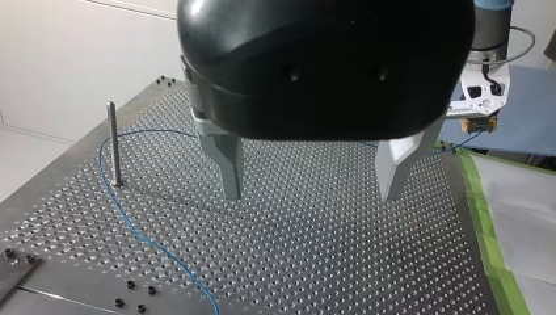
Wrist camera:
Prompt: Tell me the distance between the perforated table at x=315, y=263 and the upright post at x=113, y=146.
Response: 38.1 cm.

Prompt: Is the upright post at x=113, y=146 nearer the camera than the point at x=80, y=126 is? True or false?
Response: True.

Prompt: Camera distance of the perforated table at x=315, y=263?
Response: 63.0 cm.

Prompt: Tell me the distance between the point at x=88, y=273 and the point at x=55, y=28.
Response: 139.9 cm.

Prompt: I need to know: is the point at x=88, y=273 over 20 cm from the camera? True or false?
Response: True.

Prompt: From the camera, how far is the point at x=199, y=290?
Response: 55.2 cm.

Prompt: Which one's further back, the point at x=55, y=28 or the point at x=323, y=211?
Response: The point at x=55, y=28.

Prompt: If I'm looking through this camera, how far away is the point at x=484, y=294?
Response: 63.9 cm.

